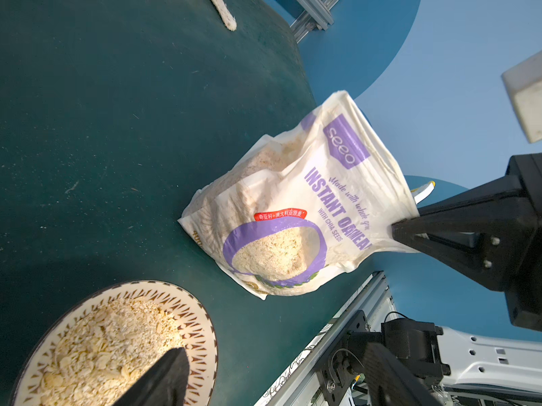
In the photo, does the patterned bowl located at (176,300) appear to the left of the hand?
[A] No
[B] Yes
B
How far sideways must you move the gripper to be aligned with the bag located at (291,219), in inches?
Right by 0.4 in
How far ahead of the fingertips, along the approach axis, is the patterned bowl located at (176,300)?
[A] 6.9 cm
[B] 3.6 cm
A
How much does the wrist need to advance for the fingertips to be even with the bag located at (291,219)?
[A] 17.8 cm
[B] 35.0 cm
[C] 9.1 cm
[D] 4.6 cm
C
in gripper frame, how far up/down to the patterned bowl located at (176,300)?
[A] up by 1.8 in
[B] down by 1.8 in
B
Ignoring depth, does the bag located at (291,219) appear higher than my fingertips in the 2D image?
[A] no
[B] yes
B
